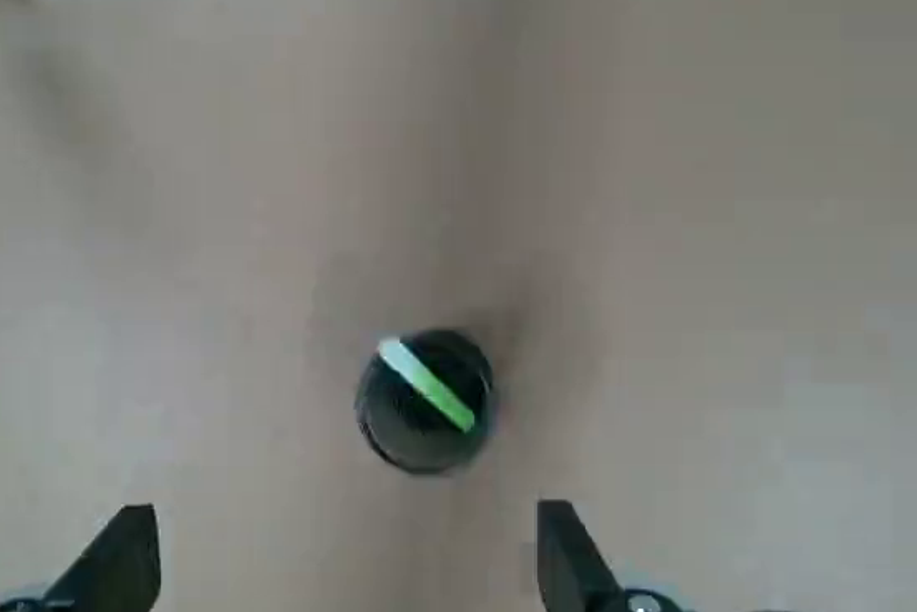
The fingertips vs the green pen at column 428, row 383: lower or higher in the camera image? lower
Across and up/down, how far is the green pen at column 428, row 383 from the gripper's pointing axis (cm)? 3.4 centimetres right; 4.5 centimetres down
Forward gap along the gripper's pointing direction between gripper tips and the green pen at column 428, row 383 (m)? 0.267 metres
